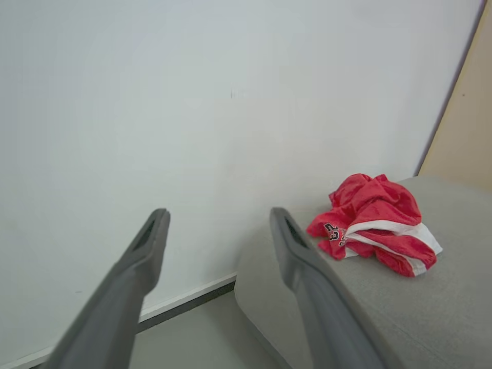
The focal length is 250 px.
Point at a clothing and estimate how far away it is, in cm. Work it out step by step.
Position in the image: (371, 224)
Opposite edges: (329, 195), (432, 265)
Apparent size = sqrt((432 - 329)^2 + (265 - 195)^2) = 125 px
True size: about 23.4 cm
Depth = focal length * true size / apparent size = 250 * 23.4 / 125 = 46.8 cm
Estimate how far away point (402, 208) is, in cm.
47.5
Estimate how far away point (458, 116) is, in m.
1.011
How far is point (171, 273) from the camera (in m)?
0.666
